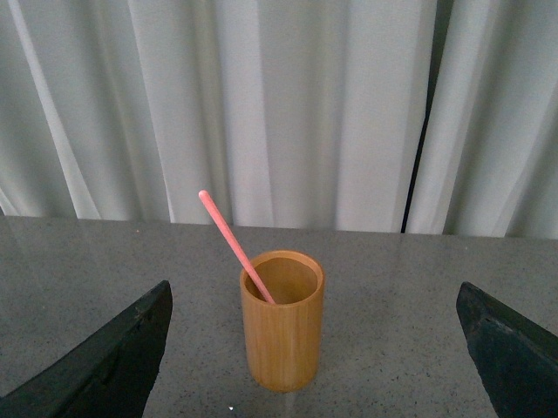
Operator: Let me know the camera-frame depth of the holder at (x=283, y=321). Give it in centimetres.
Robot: 30.3 cm
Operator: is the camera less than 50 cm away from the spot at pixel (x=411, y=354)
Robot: yes
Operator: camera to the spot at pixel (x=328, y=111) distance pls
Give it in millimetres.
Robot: 550 mm
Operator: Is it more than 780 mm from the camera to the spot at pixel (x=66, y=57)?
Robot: no
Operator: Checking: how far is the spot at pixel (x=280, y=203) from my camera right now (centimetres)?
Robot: 61.3 cm
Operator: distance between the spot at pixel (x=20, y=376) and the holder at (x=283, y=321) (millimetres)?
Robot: 318 mm
